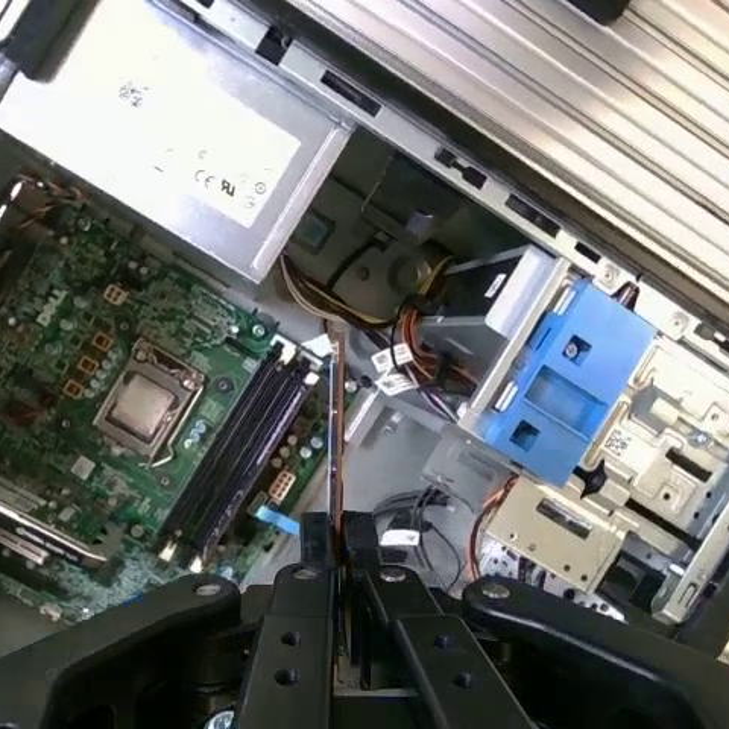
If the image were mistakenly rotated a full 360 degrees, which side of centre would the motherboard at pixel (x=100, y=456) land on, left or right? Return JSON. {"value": "left"}
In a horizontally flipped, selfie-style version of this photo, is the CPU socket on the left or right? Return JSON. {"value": "right"}
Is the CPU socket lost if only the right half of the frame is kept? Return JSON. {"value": "yes"}
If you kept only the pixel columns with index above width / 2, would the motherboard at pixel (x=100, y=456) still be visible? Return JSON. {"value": "no"}
